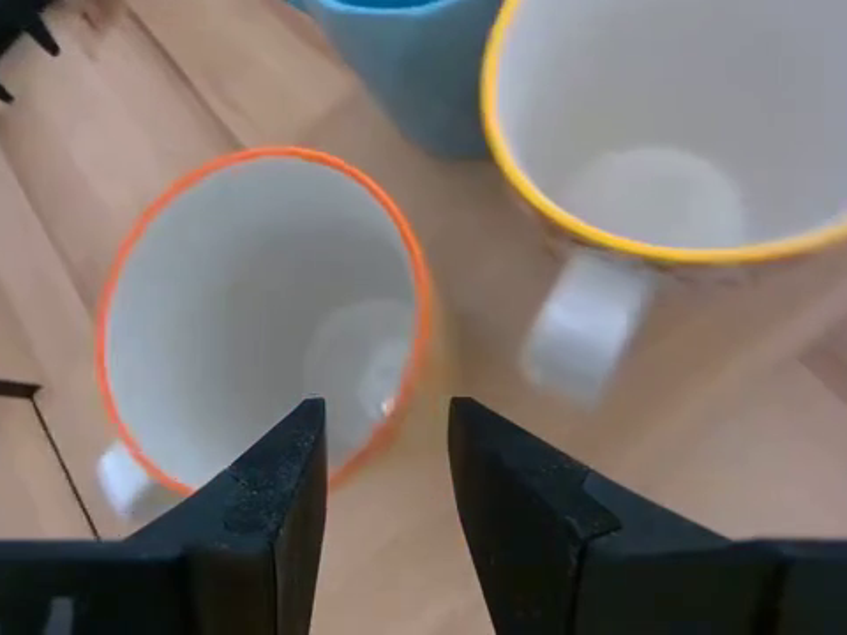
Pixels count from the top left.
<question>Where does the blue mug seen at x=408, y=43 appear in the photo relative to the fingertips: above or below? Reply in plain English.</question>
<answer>The blue mug seen at x=408, y=43 appears above the fingertips in the photo.</answer>
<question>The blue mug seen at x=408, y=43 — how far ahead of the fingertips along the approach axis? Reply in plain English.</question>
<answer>7.9 centimeters in the pointing direction.</answer>
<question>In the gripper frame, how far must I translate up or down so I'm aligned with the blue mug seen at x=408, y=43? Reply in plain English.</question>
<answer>Just 7.3 centimeters up.</answer>
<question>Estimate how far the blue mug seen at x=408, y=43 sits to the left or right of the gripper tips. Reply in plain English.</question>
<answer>Estimate: 0.8 centimeters right.</answer>
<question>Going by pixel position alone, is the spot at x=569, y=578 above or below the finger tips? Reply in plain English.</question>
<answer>The spot at x=569, y=578 appears below the finger tips in the photo.</answer>
